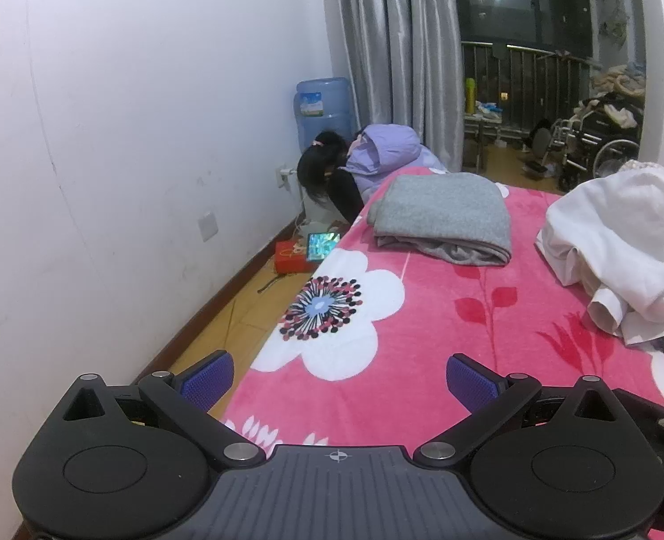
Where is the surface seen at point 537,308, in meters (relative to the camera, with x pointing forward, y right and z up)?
(0.401, 0.286, -0.052)

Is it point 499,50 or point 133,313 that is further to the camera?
point 499,50

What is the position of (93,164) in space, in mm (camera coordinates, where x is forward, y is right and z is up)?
(693, -637, 285)

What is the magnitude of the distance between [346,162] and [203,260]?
0.614 m

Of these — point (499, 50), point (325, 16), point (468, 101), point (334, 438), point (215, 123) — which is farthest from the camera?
point (499, 50)

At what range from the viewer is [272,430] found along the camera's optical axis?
0.317 metres

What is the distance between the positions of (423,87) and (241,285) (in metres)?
1.201

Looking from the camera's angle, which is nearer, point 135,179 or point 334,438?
point 334,438

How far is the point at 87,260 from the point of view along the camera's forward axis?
0.730 metres

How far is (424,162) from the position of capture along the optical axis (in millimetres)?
1041

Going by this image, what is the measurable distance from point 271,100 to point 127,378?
1223 millimetres

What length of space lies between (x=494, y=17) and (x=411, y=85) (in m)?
1.978

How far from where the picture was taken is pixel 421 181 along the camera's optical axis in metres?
0.636

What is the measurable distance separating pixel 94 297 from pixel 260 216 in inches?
31.74

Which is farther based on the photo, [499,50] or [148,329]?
[499,50]

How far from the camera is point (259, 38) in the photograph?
3.697 ft

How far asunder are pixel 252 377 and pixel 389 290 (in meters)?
0.222

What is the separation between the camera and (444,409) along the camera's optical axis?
0.304m

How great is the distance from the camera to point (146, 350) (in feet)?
3.144

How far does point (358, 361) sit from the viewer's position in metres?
0.375

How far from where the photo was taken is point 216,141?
110.0 cm

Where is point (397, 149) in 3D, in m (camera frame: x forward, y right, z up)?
(0.978, 0.202, 0.376)

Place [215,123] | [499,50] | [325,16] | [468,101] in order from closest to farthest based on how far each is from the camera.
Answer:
1. [215,123]
2. [325,16]
3. [468,101]
4. [499,50]
